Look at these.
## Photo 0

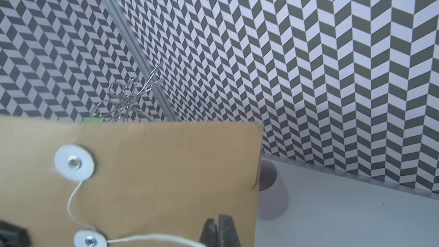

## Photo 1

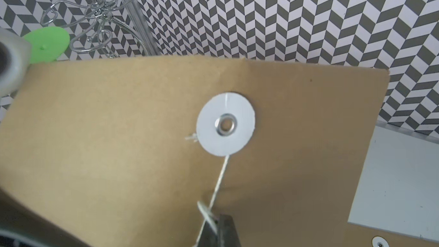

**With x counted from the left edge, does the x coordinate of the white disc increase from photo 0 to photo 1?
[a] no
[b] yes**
[b]

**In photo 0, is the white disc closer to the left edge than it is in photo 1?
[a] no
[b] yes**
[b]

